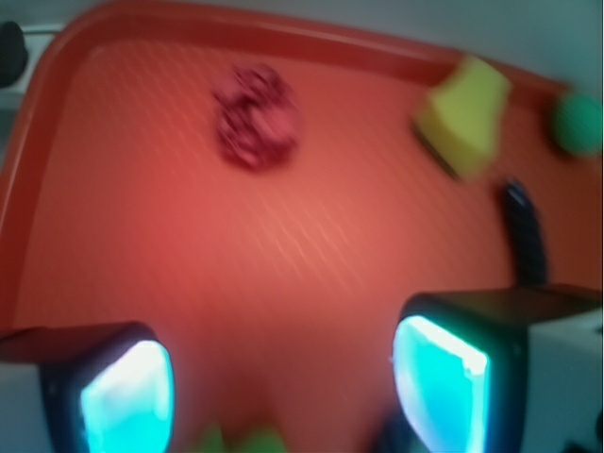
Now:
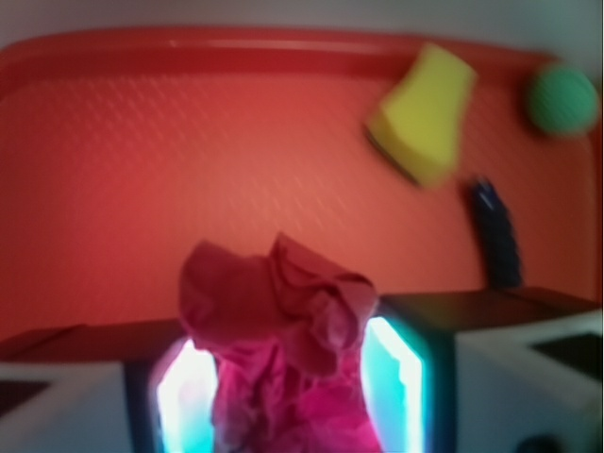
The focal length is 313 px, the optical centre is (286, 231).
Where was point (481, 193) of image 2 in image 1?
[512, 192]
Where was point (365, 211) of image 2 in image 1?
[406, 195]
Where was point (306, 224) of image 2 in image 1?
[351, 198]
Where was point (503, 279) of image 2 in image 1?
[531, 275]
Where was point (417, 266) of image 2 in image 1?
[450, 253]
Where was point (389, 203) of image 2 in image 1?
[428, 191]
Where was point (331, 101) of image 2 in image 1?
[383, 98]
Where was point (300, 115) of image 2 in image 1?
[356, 106]
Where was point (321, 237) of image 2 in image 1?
[363, 212]
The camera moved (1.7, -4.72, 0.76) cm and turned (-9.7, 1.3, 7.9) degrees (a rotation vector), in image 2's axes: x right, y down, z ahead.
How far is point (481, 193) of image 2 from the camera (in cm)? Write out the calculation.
Match in image 1: (512, 192)
Lens distortion: too large to triangulate
Depth ≈ 15.3 cm
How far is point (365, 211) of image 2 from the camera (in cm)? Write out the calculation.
Match in image 1: (406, 195)
Lens distortion: small
Without the rotation = (406, 195) rotated by (9.7, -1.3, -7.9) degrees = (392, 124)
Disparity in y = 124 - 211 = -87 px
Pixels from centre = 124 - 231 = -107 px
Depth = (focal length × move down - pixels from centre × move ahead) / disparity = (313 × (-4.72) - (-107) × 0.76) / (-87) = (-1477.36 - (-81.32)) / (-87) = -1396.04 / (-87) = 16.0 cm
